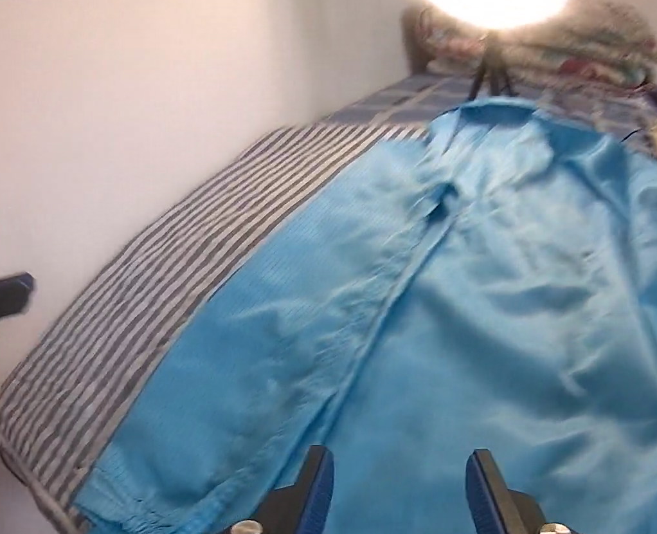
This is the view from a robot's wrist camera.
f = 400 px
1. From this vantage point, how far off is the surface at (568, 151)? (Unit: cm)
Approximately 52.8 cm.
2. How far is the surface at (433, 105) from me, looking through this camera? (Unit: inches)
35.7 in or so.
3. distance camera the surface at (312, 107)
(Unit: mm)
931 mm, roughly.
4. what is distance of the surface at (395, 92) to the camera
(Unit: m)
The camera is 1.074 m from the surface at (395, 92).
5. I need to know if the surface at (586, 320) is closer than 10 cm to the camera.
No.
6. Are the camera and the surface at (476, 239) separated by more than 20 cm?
Yes.
